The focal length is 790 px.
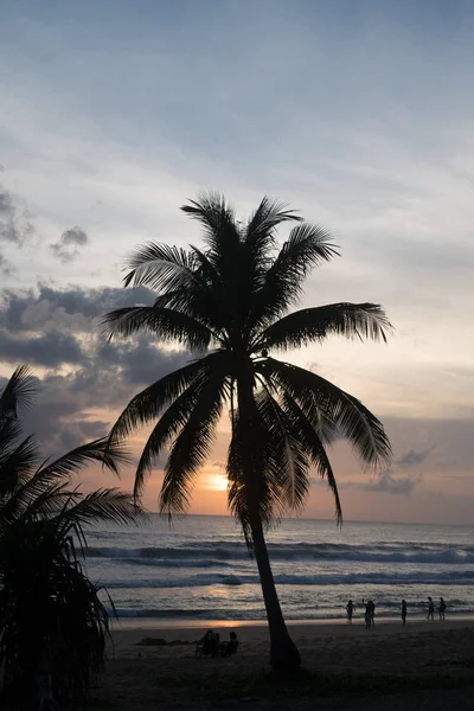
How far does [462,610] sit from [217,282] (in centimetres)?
3119

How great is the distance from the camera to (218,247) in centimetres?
1625

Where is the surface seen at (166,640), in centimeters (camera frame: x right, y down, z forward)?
(-247, 1000, 2773)

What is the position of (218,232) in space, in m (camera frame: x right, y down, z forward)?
(-0.38, -2.53, 16.33)

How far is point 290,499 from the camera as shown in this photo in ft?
53.9

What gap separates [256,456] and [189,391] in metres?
1.84

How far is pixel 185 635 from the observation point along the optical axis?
96.0 feet

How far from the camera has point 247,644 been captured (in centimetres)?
2559

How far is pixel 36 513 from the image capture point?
1085 centimetres

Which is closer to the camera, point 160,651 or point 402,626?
point 160,651

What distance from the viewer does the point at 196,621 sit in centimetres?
3453

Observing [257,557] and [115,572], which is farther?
[115,572]

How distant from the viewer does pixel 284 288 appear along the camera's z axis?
1608 centimetres

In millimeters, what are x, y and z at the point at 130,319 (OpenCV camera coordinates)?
(-2141, -730, 15961)

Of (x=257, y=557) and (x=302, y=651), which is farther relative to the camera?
(x=302, y=651)

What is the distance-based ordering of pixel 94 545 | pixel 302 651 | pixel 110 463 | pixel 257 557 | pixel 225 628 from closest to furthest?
pixel 110 463
pixel 257 557
pixel 302 651
pixel 225 628
pixel 94 545

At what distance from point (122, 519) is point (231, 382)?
14.4 ft

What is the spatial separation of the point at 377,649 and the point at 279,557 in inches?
2110

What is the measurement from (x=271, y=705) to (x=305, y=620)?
75.3ft

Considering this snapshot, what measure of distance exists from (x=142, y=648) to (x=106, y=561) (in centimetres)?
3888

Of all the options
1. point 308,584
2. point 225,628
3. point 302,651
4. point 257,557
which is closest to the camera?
point 257,557

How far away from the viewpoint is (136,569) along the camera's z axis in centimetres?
5753

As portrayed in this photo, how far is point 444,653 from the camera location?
66.7ft
